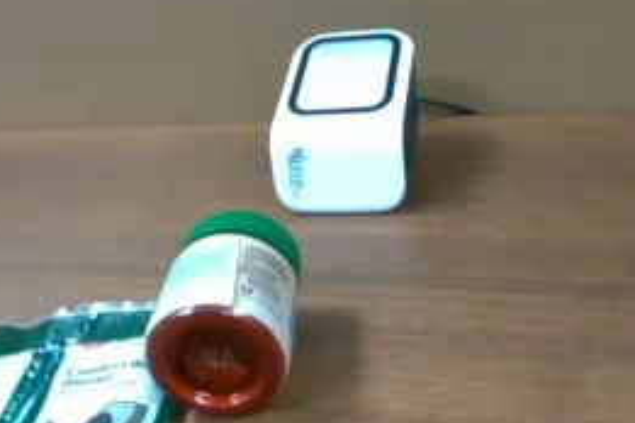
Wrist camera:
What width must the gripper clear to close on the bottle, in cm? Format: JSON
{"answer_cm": 6.0}
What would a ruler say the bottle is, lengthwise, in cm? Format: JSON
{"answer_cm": 9.5}
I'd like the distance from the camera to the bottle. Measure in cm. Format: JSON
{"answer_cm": 33.6}
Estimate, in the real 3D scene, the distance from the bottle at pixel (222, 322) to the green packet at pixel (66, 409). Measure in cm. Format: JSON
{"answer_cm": 9.1}
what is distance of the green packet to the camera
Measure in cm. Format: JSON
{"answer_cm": 36.0}
